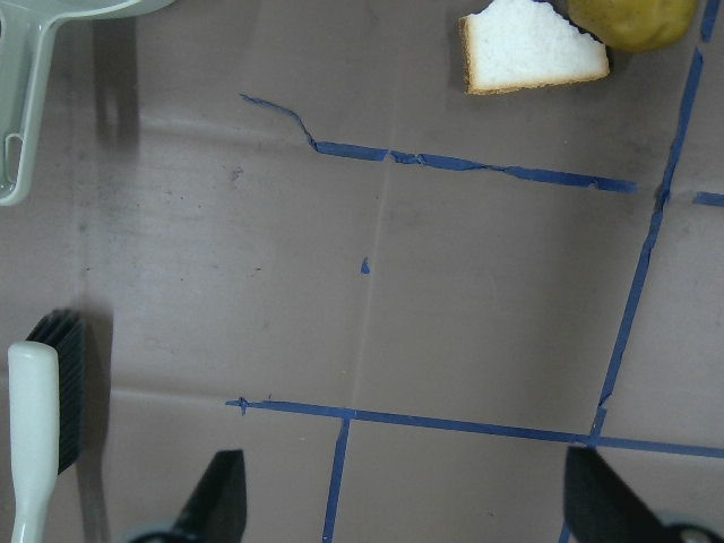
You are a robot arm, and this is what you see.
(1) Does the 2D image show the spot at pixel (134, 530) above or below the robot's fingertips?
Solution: The spot at pixel (134, 530) appears below the robot's fingertips in the 2D image.
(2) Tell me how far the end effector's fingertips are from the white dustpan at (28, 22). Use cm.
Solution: Approximately 37.9 cm.
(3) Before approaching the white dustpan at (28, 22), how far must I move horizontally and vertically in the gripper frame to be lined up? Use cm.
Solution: You'd move 23.8 cm left and 20.3 cm up.
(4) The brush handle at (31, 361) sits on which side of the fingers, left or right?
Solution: Left, judging by the image.
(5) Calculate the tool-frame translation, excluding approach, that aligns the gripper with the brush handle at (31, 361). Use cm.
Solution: It's 27.4 cm left and 4.1 cm down.
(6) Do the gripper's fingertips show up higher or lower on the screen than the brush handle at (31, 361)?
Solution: In the photo, the gripper's fingertips appear lower than the brush handle at (31, 361).
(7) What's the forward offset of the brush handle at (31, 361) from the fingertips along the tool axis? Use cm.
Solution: Something like 24.8 cm.
